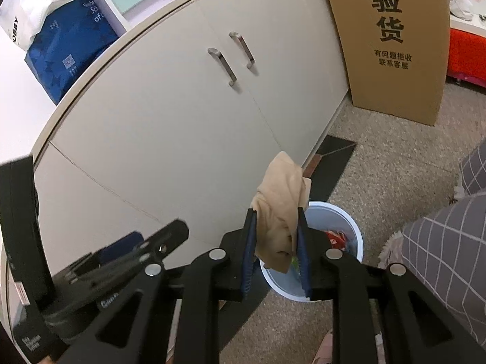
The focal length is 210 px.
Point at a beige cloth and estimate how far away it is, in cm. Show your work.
Position in the image: (283, 190)
Endpoints: (251, 203), (297, 216)
Apparent size = sqrt((297 - 251)**2 + (216 - 203)**2) = 48 px
Actual size ~ 2.7 cm
Depth = focal length * actual size / apparent size = 210 * 2.7 / 48 = 11.8 cm
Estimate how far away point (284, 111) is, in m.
0.65
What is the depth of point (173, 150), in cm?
40.5
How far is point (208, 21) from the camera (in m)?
0.36
